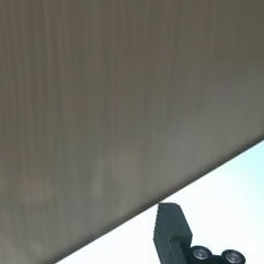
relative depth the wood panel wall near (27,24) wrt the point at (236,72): -213 millimeters.
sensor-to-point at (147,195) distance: 500 millimeters.
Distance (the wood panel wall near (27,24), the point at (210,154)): 320 millimeters.
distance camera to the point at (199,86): 472 millimeters.
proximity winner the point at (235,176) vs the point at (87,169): The point at (87,169).
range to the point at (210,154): 554 millimeters.
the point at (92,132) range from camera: 391 millimeters.
